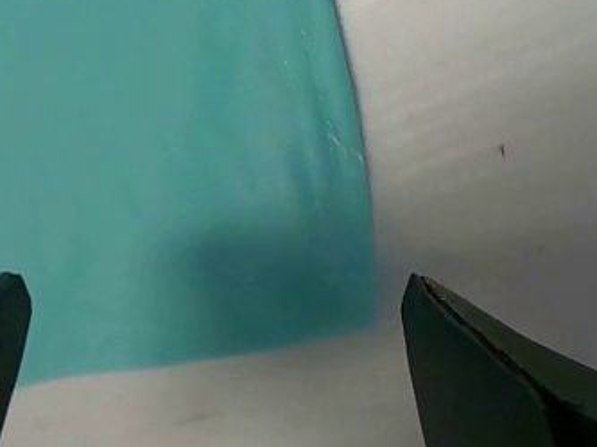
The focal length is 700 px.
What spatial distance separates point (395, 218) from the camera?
0.615ft

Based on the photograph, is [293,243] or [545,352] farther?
[293,243]

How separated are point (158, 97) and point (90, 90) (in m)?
0.021

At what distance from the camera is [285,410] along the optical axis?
21.2 centimetres

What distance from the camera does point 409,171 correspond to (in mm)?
183

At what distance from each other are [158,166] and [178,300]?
4.1cm

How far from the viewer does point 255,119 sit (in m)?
0.188

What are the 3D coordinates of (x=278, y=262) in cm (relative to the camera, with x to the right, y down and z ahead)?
(-0.6, 1.1, 19.9)

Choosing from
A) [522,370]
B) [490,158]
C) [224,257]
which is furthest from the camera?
[224,257]

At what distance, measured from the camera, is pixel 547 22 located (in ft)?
0.542

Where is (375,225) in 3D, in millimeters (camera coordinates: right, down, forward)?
(20, 0, 189)

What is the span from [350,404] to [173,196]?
7.9 centimetres

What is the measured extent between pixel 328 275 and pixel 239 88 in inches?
2.23

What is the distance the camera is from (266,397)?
0.213 meters

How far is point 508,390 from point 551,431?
0.013 m

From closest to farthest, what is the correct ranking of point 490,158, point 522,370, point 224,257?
1. point 522,370
2. point 490,158
3. point 224,257

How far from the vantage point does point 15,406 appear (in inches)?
9.41

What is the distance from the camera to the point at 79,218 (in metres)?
0.211

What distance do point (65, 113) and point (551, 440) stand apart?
0.164 m

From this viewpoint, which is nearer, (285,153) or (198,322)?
(285,153)

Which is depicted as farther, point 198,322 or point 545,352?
point 198,322

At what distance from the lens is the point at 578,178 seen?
0.571 ft

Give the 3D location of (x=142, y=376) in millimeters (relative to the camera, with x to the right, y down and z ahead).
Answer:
(-50, 49, 222)
